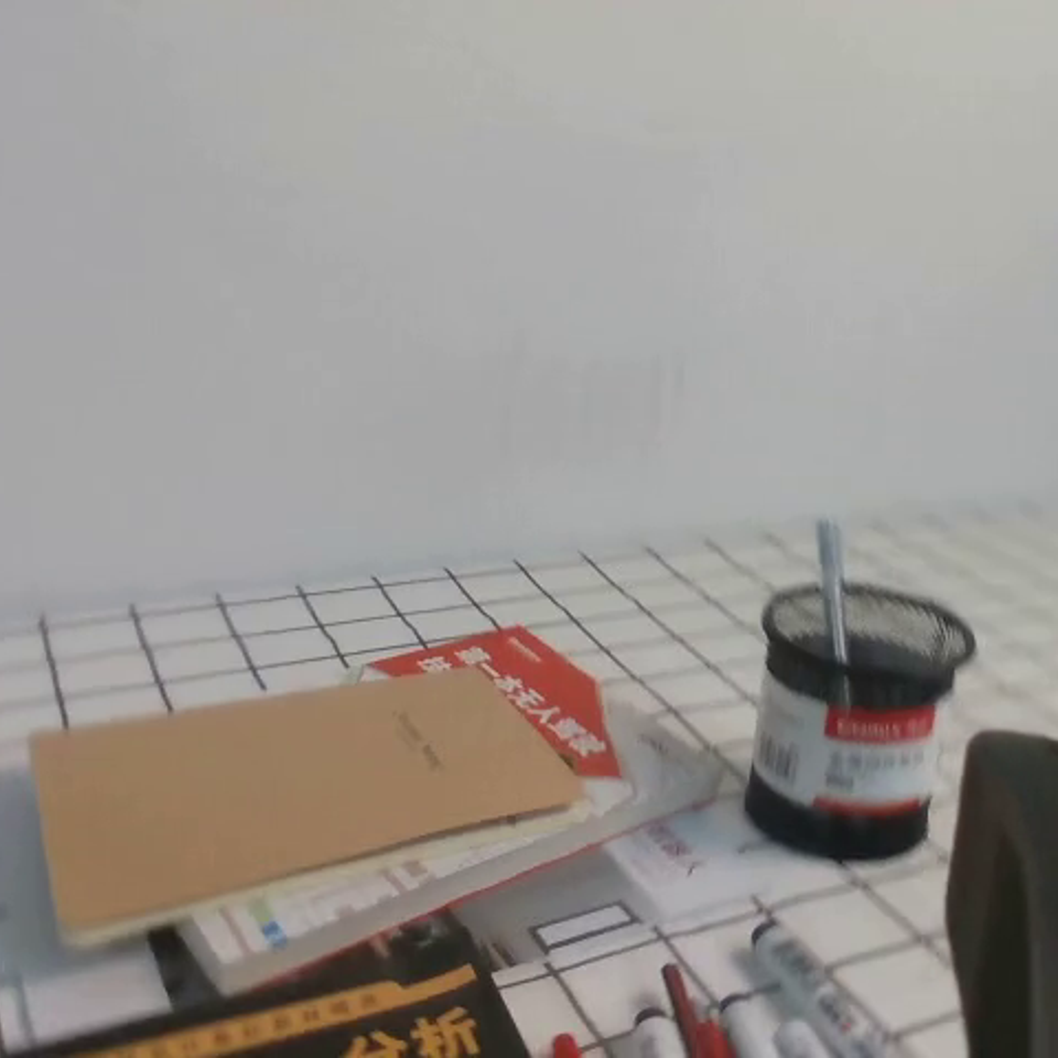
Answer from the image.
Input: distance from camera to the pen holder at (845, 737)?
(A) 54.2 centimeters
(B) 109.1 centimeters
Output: (A)
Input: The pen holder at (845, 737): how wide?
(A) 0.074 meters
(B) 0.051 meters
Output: (A)
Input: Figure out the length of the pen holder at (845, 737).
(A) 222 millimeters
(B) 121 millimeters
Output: (B)
